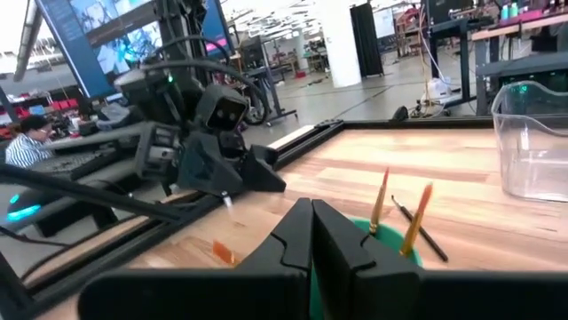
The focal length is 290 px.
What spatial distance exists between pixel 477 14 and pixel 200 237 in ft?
11.61

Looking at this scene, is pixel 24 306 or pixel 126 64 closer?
pixel 24 306

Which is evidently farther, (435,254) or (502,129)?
(502,129)

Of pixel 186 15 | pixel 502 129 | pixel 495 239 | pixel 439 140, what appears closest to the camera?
pixel 495 239

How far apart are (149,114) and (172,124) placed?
2.9cm

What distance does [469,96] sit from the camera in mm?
3109

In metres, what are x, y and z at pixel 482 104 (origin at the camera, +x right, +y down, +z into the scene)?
(1.910, -0.543, 2.757)

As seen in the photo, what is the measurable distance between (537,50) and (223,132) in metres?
3.72

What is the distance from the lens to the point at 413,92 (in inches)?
166.99

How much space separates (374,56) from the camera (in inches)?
221.61

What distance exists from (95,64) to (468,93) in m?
3.40

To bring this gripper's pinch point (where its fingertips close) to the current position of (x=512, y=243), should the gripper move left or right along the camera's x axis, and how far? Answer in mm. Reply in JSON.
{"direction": "right", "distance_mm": 217}

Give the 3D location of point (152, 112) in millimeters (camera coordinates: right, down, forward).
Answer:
(-153, -56, 333)

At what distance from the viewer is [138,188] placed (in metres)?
0.73

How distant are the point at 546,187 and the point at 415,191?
14.3 centimetres

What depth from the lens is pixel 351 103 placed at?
4.60m

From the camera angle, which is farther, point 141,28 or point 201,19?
point 141,28

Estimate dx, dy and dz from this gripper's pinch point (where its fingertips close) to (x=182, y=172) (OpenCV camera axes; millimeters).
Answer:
(-121, -7, 203)

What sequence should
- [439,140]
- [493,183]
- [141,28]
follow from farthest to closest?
[141,28], [439,140], [493,183]

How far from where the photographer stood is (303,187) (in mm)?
526

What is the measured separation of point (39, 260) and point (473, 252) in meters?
0.63

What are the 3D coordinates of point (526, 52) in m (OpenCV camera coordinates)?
(2.452, -1.090, 2.891)

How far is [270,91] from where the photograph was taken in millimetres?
4962

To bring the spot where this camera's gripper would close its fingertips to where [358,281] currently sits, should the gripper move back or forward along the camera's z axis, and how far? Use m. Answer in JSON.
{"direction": "back", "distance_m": 0.052}

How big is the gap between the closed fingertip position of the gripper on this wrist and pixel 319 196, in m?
0.37

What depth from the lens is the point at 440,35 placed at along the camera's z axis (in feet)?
10.08

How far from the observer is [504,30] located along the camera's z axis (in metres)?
2.40
